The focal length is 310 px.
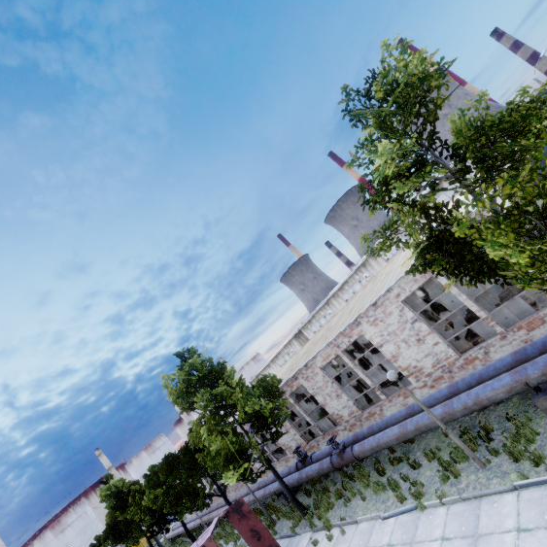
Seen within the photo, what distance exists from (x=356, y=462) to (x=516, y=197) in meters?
12.8

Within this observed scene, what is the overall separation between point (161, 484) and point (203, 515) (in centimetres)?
606

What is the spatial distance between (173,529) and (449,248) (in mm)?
46162

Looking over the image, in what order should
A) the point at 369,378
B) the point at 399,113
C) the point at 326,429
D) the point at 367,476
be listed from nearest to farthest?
1. the point at 399,113
2. the point at 367,476
3. the point at 369,378
4. the point at 326,429

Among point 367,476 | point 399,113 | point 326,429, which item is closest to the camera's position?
point 399,113

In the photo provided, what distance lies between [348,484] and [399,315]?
765 centimetres

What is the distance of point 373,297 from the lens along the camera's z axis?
14160 mm

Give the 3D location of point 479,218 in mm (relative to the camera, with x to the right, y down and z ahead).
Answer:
(6888, -1814, 10403)

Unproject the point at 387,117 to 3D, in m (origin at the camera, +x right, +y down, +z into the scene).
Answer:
(2.46, -3.35, 6.81)

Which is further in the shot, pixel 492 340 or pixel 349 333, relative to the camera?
pixel 349 333

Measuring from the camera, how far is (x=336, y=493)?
13877 mm

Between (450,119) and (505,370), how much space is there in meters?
7.61

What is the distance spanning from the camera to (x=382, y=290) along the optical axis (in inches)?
534

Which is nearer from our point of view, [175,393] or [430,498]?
[430,498]

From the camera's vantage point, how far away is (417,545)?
26.0 feet

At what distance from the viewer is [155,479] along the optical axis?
81.4ft

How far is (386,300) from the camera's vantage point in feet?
43.7

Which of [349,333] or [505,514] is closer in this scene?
[505,514]

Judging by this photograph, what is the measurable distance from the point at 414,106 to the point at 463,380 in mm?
8714

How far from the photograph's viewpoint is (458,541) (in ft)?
23.3

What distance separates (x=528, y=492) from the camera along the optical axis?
6746 mm

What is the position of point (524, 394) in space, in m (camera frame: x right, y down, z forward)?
(7.79, 3.80, 9.44)

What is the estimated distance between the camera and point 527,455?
708 centimetres
